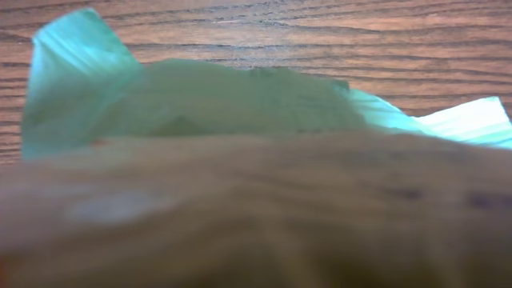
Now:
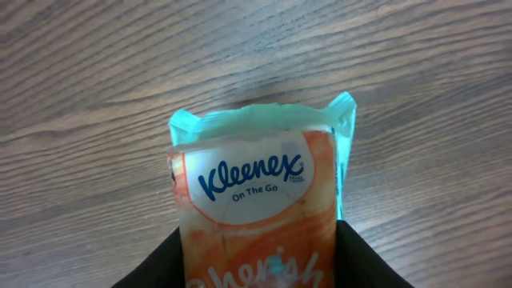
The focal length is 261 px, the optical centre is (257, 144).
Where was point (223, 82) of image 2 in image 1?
[206, 53]
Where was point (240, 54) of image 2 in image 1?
[239, 22]
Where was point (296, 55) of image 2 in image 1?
[315, 45]
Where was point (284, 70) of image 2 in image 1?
[295, 60]
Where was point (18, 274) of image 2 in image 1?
out of view
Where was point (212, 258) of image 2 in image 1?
moved
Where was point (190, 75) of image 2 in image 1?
[159, 31]
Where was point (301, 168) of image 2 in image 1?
moved
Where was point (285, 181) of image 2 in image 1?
moved
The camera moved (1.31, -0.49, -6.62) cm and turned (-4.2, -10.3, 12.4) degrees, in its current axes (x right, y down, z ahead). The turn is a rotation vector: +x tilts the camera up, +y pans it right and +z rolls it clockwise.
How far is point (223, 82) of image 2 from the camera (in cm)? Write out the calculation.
Match in image 1: (206, 53)
Lens distortion: small
Without the rotation = (206, 53) rotated by (4.2, 10.3, -12.4) degrees = (232, 42)
Disparity in y = 42 - 82 = -40 px
Pixels from centre = 42 - 144 = -102 px
Depth = (focal length * move down - pixels from centre * move ahead) / disparity = (261 * (-0.49) - (-102) * (-6.62)) / (-40) = (-127.89 - 675.24) / (-40) = -803.13 / (-40) = 20.1 cm
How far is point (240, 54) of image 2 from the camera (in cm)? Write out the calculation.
Match in image 1: (239, 22)
Lens distortion: small
Without the rotation = (239, 22) rotated by (4.2, 10.3, -12.4) degrees = (257, 1)
Disparity in y = 1 - 54 = -53 px
Pixels from centre = 1 - 144 = -143 px
Depth = (focal length * move down - pixels from centre * move ahead) / disparity = (261 * (-0.49) - (-143) * (-6.62)) / (-53) = (-127.89 - 946.66) / (-53) = -1074.55 / (-53) = 20.3 cm
